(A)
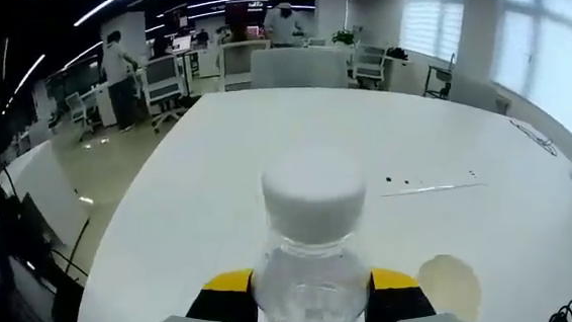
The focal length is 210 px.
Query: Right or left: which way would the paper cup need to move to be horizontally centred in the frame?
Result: Left.
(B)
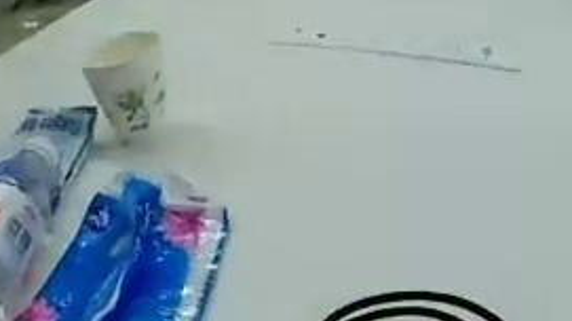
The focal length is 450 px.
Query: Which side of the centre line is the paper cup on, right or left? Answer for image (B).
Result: Left.
